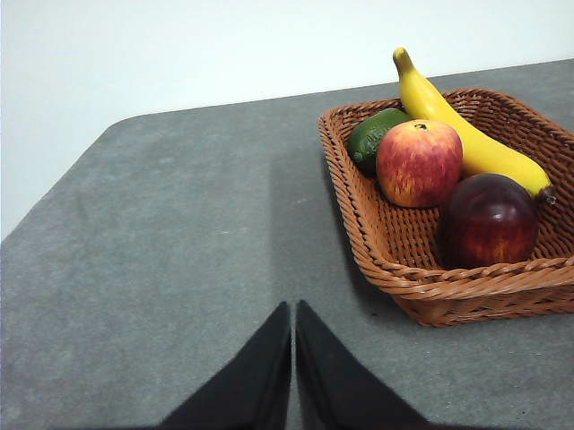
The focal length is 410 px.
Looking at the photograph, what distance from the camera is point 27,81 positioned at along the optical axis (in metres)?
0.652

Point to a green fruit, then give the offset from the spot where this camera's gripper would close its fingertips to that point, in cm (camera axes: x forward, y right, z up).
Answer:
[371, 136], offset (25.8, 7.2, 10.4)

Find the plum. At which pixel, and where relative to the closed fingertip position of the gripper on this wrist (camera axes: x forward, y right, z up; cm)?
(492,220), offset (12.2, 11.8, 2.6)

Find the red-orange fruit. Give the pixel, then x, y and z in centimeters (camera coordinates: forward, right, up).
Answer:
(420,163), at (31.5, 9.8, 4.0)

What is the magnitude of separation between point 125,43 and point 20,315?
18.73 inches

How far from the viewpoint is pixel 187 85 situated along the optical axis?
676 mm

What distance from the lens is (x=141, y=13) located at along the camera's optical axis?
61.4cm

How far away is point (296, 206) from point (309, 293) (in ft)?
0.399

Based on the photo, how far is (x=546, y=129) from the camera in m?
0.346

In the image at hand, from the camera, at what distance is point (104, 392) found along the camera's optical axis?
24.4 cm

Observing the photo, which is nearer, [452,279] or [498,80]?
[452,279]

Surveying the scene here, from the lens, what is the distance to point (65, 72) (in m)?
0.651

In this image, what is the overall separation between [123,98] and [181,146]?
0.644 ft

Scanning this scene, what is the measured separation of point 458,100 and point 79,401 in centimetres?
43.0

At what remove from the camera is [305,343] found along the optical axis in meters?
0.095

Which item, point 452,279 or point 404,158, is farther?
point 404,158

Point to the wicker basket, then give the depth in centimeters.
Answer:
(465, 288), 20.4 centimeters

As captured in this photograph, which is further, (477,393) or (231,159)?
(231,159)

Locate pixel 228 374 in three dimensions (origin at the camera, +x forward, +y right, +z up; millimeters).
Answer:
(82, -13, -32)

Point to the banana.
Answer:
(465, 134)

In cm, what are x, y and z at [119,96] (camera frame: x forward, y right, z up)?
(67.8, -28.8, 19.8)

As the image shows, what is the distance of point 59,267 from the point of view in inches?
13.99

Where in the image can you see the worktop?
(178, 251)
